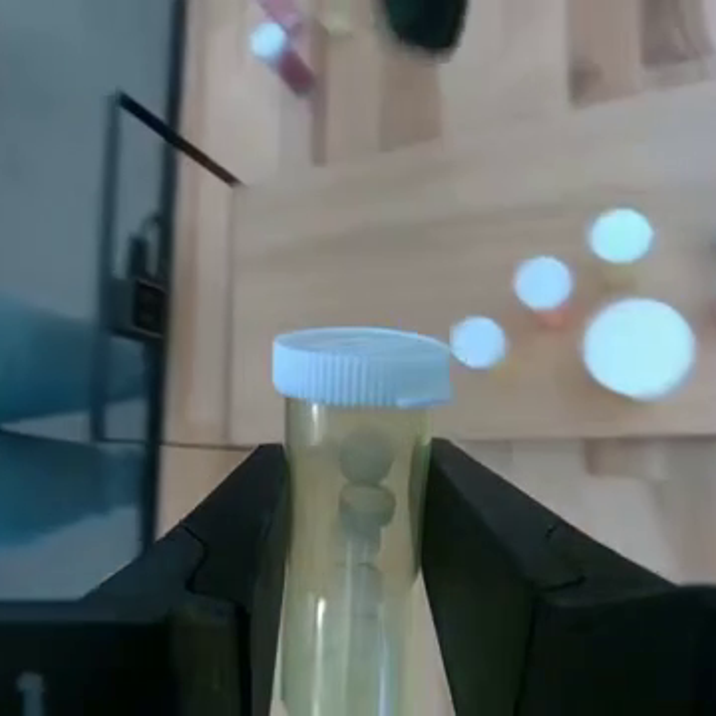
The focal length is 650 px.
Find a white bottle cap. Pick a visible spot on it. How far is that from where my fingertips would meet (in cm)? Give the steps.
Where the fingertips would meet: at (339, 471), depth: about 10.9 cm
White bottle cap: at (343, 366), depth: about 9.3 cm
Ahead = object depth - fingertip depth = 9.3 - 10.9 = -1.6 cm
Right of the fingertips: about -0.1 cm
Down from the fingertips: about -1.8 cm
Total distance = sqrt(ahead^2 + right^2 + down^2) = sqrt((-1.6)^2 + (-0.1)^2 + (-1.8)^2) = 2.4 cm
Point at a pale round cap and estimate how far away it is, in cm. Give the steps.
Position in the image: (639, 337)
Edges: (623, 395), (655, 301)
Size in pixels = sqrt((655 - 623)^2 + (395 - 301)^2) = 99 px
Real size: about 4.6 cm
Distance from the camera = focal length * real size / size in pixels = 650 * 4.6 / 99 = 30.2 cm
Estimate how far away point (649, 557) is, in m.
0.373
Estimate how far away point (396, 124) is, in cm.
48.9
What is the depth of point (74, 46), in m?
1.812
